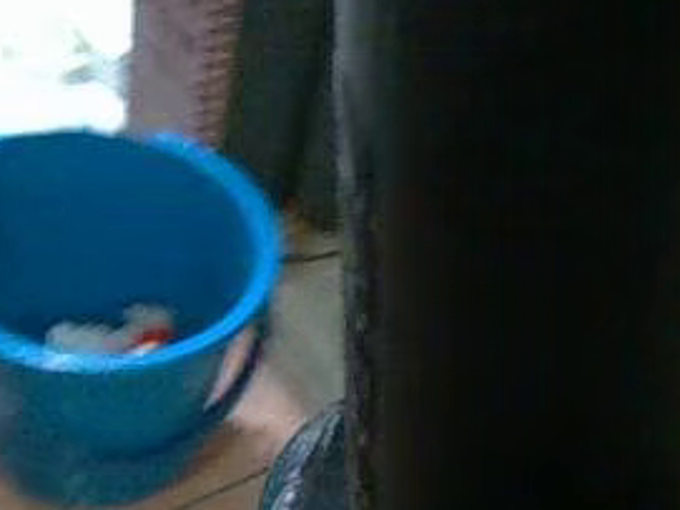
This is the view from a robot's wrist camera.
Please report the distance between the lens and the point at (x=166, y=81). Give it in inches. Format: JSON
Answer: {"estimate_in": 43.9}
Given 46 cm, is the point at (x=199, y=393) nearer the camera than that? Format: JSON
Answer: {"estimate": false}
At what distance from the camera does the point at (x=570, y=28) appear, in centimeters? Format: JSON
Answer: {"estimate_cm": 5.3}
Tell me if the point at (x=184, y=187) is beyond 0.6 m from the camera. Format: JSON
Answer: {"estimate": true}
